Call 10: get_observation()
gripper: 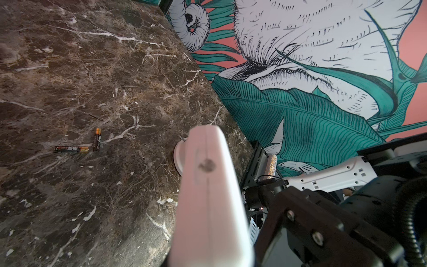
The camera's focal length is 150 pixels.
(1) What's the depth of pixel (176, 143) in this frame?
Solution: Depth: 41.1 centimetres.
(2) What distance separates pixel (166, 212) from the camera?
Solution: About 32.3 centimetres.
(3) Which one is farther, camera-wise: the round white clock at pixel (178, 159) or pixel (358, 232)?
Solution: I think the round white clock at pixel (178, 159).
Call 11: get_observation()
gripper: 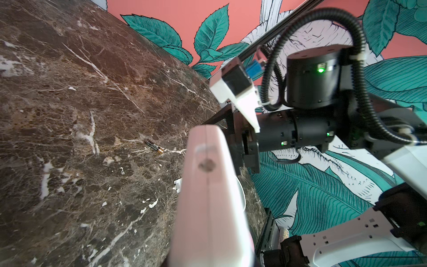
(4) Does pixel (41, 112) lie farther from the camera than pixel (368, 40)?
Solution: No.
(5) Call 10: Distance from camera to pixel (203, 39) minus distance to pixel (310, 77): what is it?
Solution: About 12.6 centimetres further away.
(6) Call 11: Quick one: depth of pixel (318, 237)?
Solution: About 37.7 centimetres from the camera.
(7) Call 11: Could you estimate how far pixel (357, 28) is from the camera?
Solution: Maybe 14.8 centimetres.
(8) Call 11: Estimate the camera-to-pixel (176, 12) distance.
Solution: That's 51.2 centimetres.
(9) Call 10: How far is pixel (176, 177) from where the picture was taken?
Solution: Depth: 37.2 centimetres.
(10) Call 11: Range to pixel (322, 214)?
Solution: Estimated at 64.4 centimetres.
